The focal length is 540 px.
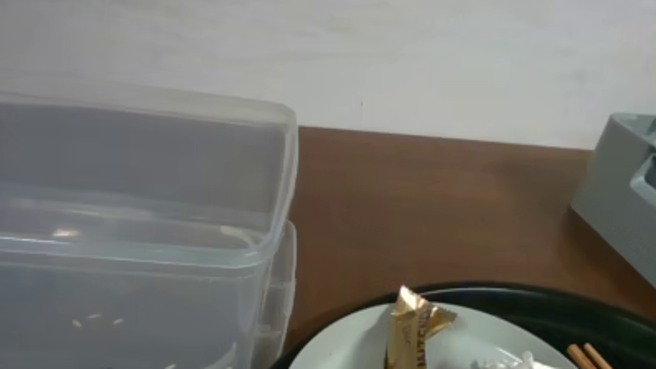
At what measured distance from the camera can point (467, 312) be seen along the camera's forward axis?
33.6 centimetres

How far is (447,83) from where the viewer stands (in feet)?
2.042

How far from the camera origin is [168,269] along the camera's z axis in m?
0.232

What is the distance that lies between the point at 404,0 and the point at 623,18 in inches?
10.60

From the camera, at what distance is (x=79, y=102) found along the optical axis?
39.1 centimetres

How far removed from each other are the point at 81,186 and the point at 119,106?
7.7 cm

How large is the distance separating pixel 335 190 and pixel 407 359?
247 mm

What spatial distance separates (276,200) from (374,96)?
1.187ft

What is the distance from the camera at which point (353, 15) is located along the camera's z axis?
57.8 centimetres

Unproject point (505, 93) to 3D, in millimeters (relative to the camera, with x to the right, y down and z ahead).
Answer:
(216, -112, 636)

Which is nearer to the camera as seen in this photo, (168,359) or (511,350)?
(168,359)

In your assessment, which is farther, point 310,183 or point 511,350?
point 310,183

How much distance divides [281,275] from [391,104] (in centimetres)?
31.7

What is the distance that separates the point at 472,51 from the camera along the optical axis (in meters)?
0.608

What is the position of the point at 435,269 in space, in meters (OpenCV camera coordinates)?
(0.086, 0.067, 0.417)

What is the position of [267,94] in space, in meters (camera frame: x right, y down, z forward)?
(-0.064, -0.099, 0.611)

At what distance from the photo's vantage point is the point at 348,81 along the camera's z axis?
613 mm

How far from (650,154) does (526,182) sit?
151 mm

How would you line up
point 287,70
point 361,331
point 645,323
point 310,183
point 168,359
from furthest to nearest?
point 287,70 > point 310,183 > point 645,323 > point 361,331 > point 168,359

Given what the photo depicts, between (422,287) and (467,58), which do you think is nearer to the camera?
(422,287)

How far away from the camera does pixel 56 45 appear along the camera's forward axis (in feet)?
1.866

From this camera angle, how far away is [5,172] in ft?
1.375

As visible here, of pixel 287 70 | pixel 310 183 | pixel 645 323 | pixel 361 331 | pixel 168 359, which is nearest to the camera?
pixel 168 359
